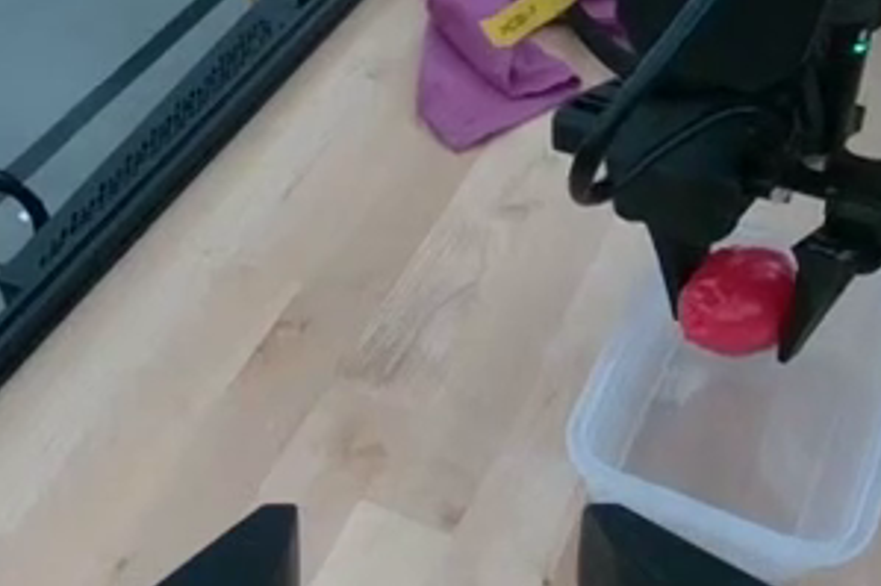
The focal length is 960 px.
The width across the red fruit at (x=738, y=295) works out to 4.4 cm.
